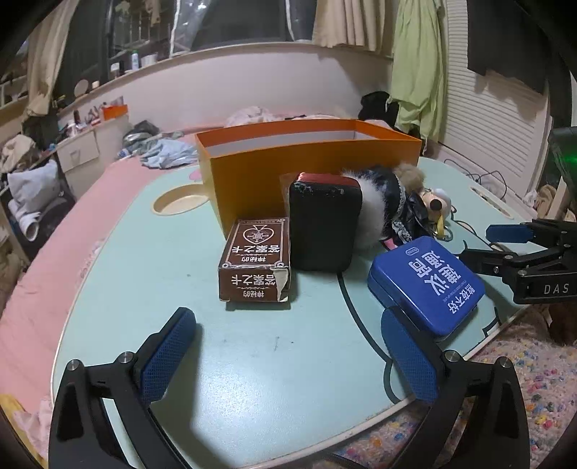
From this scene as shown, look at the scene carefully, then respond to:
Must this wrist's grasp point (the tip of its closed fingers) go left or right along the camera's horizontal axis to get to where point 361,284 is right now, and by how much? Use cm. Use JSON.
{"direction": "right", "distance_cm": 4.7}

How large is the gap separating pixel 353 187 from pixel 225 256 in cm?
8.0

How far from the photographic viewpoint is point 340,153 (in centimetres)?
16.9

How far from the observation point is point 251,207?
0.165 metres

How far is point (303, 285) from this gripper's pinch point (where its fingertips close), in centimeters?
1.5

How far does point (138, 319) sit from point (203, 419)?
0.250 feet

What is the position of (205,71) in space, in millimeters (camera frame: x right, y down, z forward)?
(-514, -1068, 982)

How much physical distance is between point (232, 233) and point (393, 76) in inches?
50.81

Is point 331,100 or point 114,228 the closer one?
point 114,228

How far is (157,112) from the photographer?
1.078m

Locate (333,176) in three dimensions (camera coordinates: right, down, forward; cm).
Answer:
(2.5, -3.9, 12.0)

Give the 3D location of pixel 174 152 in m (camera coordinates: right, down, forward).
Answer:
(-0.506, -0.413, 0.832)

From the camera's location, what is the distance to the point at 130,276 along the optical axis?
0.457 feet

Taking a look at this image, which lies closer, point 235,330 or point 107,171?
point 235,330

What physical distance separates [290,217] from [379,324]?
0.257ft

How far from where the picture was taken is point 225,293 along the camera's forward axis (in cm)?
11.7

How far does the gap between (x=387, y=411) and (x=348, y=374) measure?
1.11 inches

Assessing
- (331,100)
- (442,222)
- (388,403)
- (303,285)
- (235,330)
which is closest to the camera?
(388,403)

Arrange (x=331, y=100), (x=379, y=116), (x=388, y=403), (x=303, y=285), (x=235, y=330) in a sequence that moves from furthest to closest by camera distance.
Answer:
(x=331, y=100) > (x=379, y=116) > (x=303, y=285) > (x=235, y=330) > (x=388, y=403)

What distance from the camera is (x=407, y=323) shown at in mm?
85

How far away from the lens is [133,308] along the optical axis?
118 millimetres

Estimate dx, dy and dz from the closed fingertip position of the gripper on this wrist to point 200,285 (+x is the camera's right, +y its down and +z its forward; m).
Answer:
(-0.057, -0.008, 0.005)

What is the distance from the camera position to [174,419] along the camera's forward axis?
0.227 feet

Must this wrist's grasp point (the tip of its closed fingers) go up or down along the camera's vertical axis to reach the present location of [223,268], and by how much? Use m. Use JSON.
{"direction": "up", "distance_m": 0.022}

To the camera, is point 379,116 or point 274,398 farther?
point 379,116

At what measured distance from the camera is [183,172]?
0.305m

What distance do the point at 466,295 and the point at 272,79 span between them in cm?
146.5
